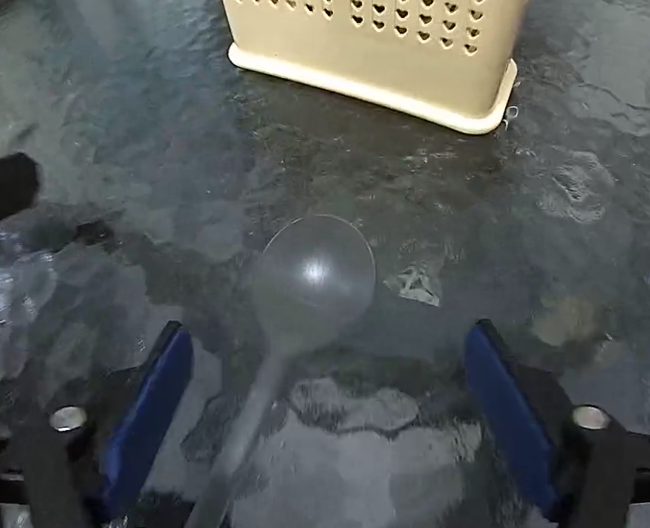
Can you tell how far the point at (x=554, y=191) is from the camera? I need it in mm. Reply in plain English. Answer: Measured from the camera, the point at (x=554, y=191) is 159 millimeters away.
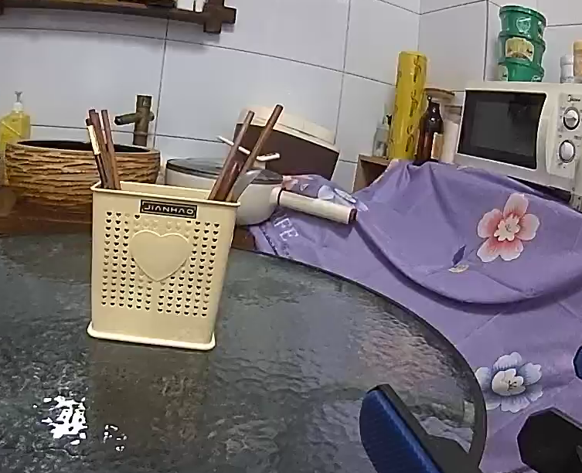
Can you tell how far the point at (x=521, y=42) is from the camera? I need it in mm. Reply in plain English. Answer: Measured from the camera, the point at (x=521, y=42) is 1132 millimeters away.
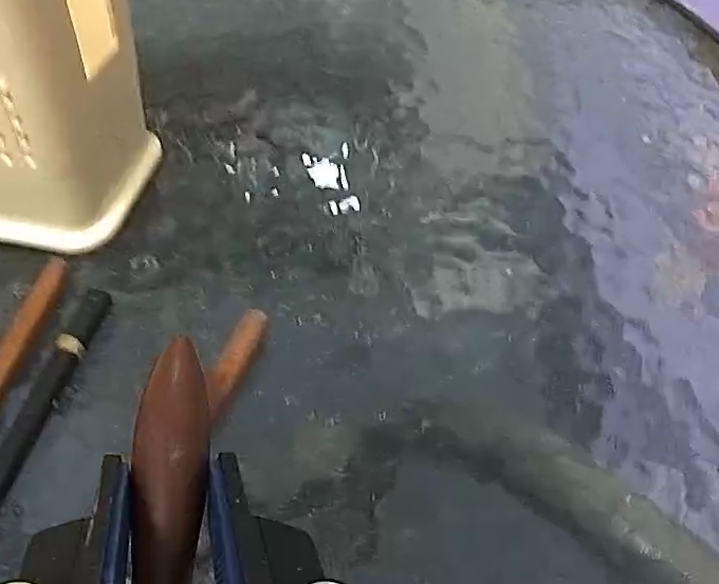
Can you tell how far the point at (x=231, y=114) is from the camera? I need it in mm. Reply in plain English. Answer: Measured from the camera, the point at (x=231, y=114) is 254 millimeters away.
